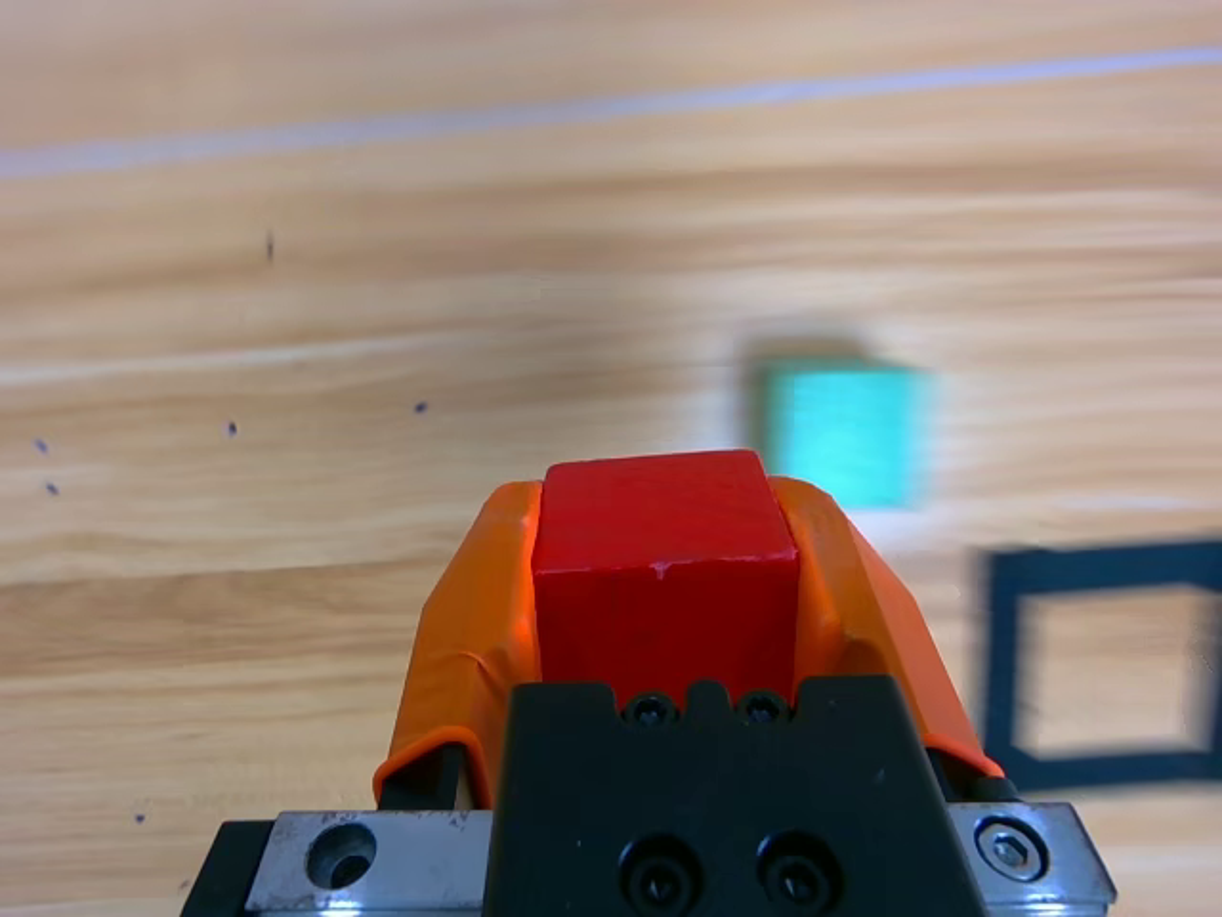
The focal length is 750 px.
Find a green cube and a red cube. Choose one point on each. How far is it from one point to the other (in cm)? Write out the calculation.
Green cube: at (841, 436), depth: about 21.3 cm
Red cube: at (663, 572), depth: about 11.2 cm
Offset across the image: about 6.2 cm
Depth offset = 21.3 - 11.2 = 10.1 cm
Straight-line distance = sqrt(offset across the image^2 + depth offset^2) = sqrt(6.2^2 + 10.1^2) = 11.9 cm
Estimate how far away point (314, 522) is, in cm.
26.6
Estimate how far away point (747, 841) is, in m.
0.065
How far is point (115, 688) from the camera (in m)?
0.283
